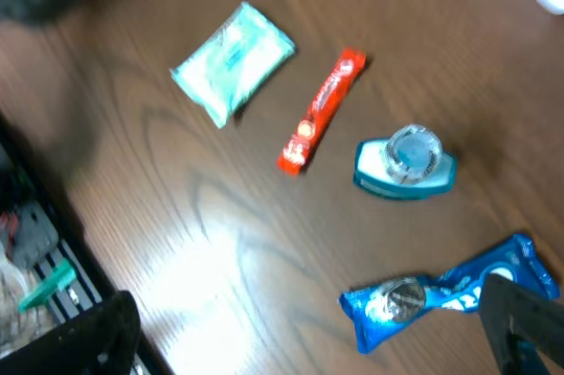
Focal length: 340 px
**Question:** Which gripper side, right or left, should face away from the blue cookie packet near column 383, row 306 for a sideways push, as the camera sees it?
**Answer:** left

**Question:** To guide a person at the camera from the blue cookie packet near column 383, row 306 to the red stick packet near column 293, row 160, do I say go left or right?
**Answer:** left

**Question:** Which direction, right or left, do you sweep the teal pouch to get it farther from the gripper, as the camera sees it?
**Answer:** left

